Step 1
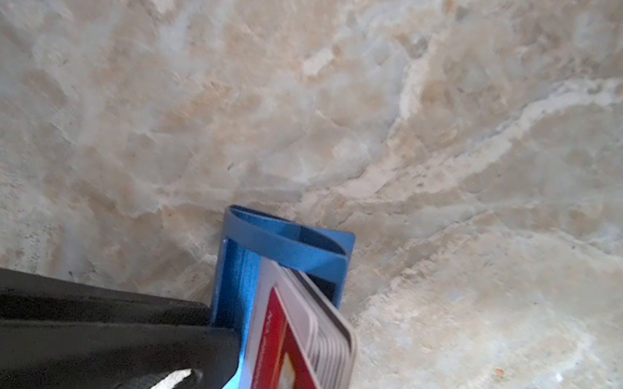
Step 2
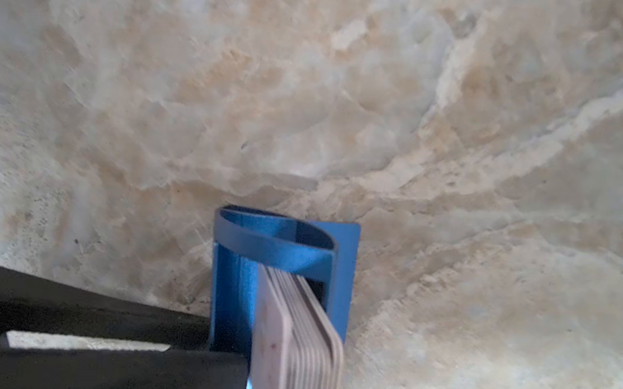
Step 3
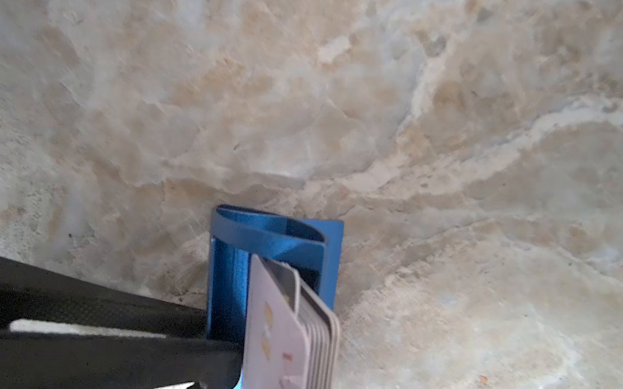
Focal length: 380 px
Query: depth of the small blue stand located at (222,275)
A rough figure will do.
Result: 5 inches
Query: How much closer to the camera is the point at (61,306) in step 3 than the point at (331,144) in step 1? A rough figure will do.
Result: 1 inch
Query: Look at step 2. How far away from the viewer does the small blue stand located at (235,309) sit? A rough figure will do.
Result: 4 inches
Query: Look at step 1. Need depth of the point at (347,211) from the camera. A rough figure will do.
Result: 5 inches
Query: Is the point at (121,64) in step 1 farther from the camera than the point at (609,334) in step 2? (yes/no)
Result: yes
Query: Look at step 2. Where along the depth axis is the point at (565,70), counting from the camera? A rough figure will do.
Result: 4 inches
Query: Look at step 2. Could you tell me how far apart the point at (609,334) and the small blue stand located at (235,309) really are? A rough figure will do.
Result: 4 inches
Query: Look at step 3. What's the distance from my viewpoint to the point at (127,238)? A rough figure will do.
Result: 6 inches
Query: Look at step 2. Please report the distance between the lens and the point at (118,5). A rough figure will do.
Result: 5 inches
